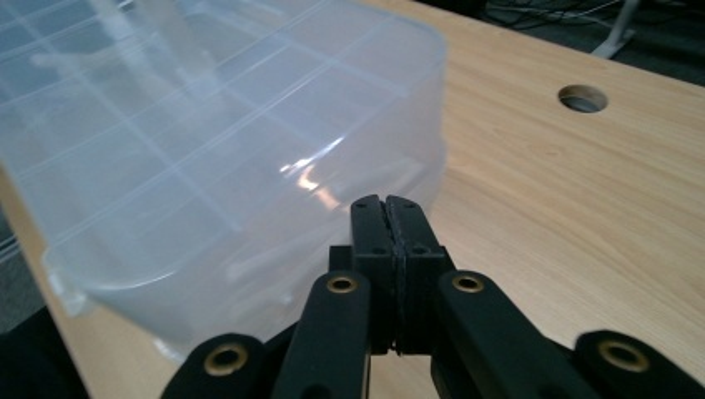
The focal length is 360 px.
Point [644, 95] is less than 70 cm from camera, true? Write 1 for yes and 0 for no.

1

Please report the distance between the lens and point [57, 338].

34.8 cm

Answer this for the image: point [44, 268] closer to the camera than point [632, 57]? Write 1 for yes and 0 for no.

1

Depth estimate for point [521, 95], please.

40.5 cm

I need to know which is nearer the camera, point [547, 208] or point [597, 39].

point [547, 208]

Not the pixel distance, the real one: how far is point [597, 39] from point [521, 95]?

153.6 cm

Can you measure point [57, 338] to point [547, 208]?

47.4 cm

